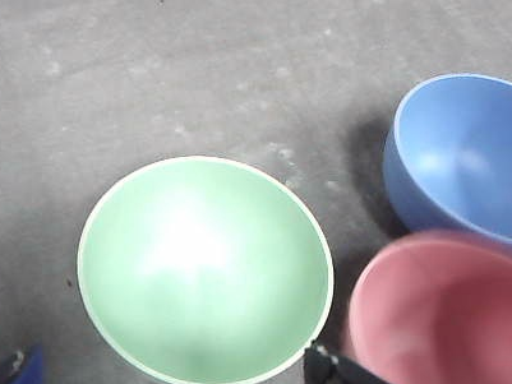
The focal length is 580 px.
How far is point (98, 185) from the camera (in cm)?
45.3
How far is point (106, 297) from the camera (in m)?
0.36
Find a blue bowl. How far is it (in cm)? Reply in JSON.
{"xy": [478, 155], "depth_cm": 46.6}
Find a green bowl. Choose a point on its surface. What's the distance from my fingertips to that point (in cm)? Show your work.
Where the fingertips would meet: at (174, 361), depth ~ 13.3 cm
Green bowl: at (206, 262), depth ~ 41.7 cm
Ahead = object depth - fingertip depth = 41.7 - 13.3 = 28.4 cm
Right of the fingertips ~ 2.3 cm
Down from the fingertips ~ -1.4 cm
Total distance = sqrt(ahead**2 + right**2 + down**2) = sqrt(28.4**2 + 2.3**2 + (-1.4)**2) = 28.5 cm
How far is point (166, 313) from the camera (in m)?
0.40
